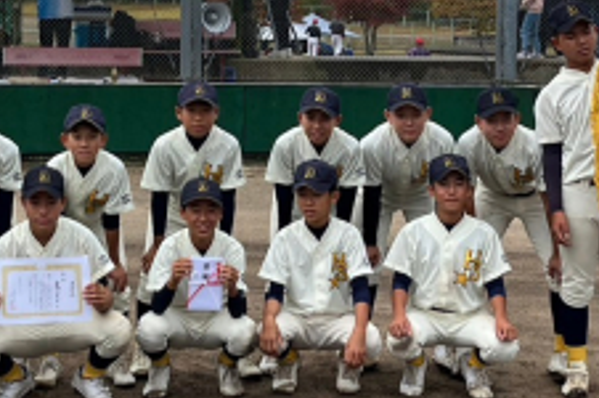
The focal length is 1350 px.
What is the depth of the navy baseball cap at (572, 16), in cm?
787.9
